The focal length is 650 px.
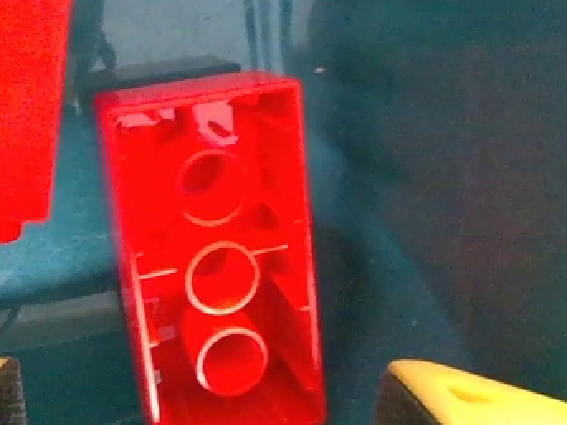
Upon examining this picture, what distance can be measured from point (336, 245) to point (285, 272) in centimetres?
2.2

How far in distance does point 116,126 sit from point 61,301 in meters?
0.04

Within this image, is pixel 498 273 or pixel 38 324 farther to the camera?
pixel 38 324

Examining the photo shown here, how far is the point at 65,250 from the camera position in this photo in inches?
4.71

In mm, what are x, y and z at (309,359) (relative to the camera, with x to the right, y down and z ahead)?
(4, 25, 118)

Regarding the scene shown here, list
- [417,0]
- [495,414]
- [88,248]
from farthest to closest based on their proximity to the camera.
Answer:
1. [88,248]
2. [417,0]
3. [495,414]

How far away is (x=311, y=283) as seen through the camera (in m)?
0.11

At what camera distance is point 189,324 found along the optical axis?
11.1 centimetres

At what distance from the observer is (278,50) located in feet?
0.40

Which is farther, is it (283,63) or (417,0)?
(283,63)

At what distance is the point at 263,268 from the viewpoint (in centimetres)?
11.5

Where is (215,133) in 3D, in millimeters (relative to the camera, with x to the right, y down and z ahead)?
(-11, -13, 102)

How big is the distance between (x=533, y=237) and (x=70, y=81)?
7.7 cm

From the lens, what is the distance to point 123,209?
99 millimetres

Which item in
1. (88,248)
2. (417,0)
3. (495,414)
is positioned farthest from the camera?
(88,248)

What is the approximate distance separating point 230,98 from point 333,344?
0.188 feet

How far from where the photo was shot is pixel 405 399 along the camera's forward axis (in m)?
0.09

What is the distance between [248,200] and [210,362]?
30 mm

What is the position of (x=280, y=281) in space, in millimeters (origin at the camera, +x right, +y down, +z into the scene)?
(-1, 12, 114)

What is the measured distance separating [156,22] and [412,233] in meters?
0.06

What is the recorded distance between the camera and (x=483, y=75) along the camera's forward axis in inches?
3.62

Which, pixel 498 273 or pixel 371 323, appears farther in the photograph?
pixel 371 323

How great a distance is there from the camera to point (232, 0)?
11.7cm
